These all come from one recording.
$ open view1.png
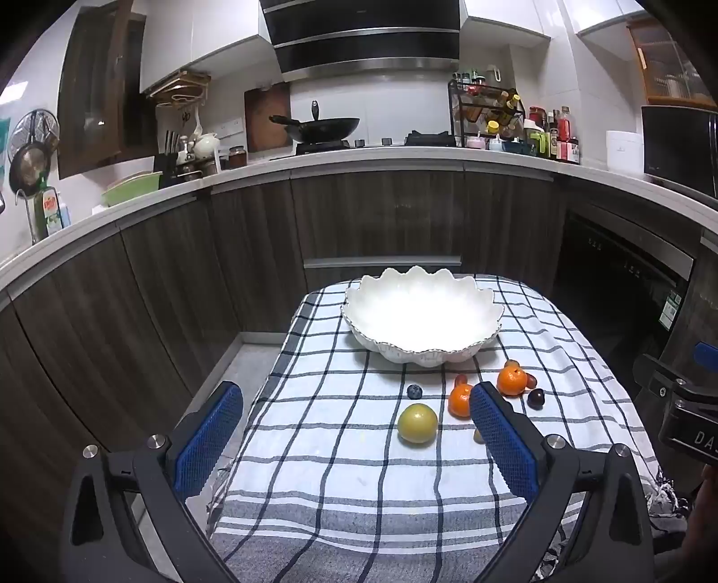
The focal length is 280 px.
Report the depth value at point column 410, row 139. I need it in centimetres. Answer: It's 92.6 cm away.
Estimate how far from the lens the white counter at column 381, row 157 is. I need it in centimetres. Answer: About 78.4 cm from the camera.
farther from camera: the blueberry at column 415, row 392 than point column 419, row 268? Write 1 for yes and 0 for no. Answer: 0
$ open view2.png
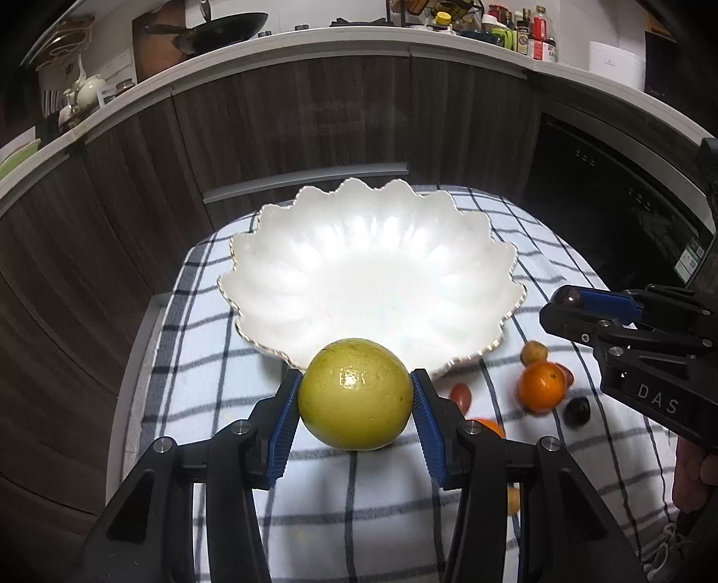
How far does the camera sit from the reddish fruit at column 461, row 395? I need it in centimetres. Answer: 20.3 cm or so.
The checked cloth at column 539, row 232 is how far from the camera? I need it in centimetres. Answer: About 36.3 cm.
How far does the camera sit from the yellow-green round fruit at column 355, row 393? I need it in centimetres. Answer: Around 9.5 cm.
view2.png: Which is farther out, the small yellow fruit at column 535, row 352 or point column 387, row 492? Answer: The small yellow fruit at column 535, row 352.
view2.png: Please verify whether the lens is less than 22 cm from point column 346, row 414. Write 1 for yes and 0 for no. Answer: 1
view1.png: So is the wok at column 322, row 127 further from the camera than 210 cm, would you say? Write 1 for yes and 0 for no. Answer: 0
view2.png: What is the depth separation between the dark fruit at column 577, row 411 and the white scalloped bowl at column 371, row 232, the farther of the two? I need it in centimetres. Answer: The white scalloped bowl at column 371, row 232 is farther by 18.5 cm.
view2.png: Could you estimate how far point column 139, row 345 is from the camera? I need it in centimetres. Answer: It's roughly 77.8 cm from the lens.
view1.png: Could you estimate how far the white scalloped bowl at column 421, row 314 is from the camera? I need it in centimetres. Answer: 55.1 cm, roughly.
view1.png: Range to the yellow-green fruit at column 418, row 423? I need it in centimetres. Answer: 28.7 cm, roughly.
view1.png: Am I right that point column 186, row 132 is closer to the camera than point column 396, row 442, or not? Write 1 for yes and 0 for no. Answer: 0
